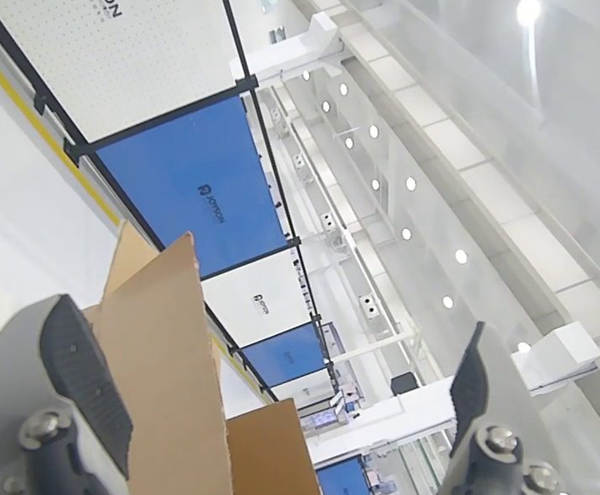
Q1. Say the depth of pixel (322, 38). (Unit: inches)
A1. 410.8 in

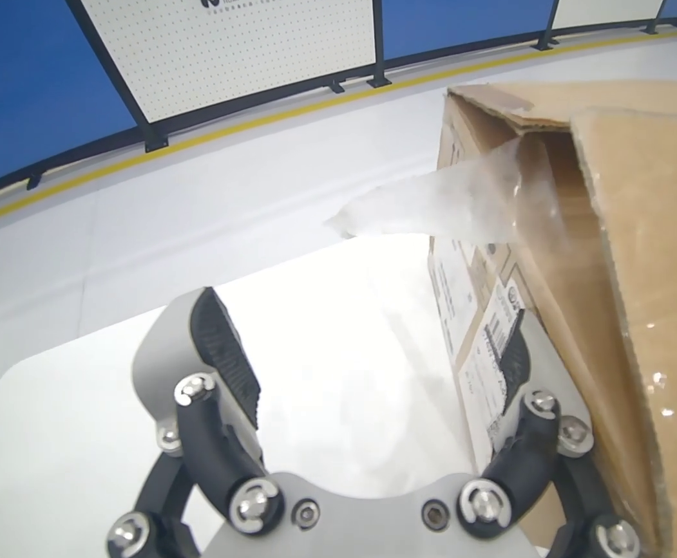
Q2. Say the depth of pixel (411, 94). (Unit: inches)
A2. 79.3 in

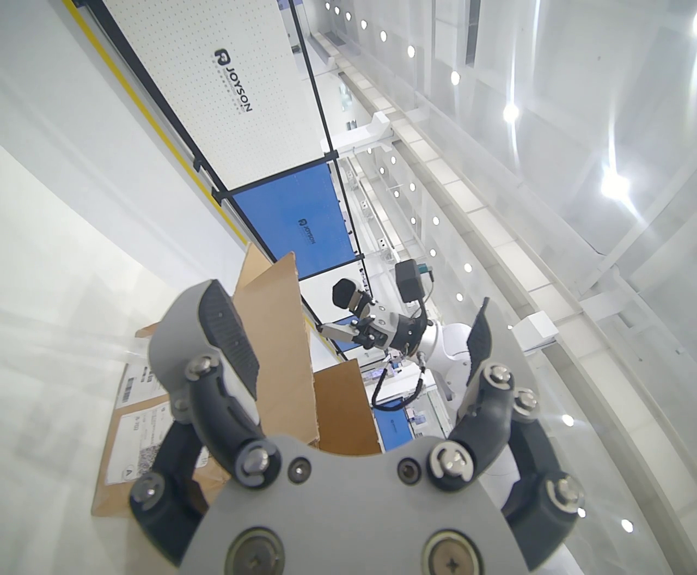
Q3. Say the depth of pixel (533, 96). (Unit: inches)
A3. 256.3 in

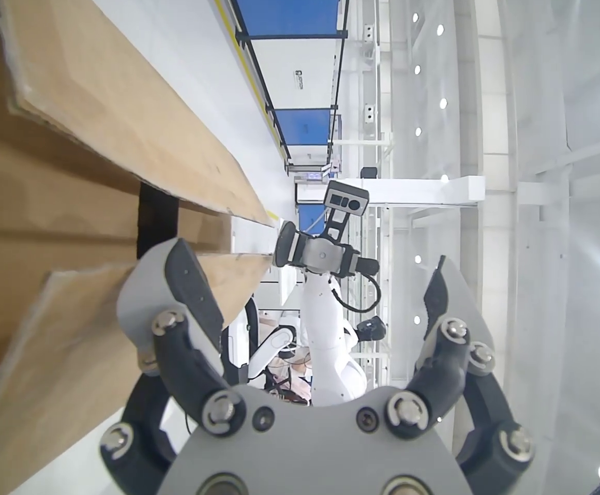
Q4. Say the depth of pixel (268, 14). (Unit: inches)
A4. 89.8 in

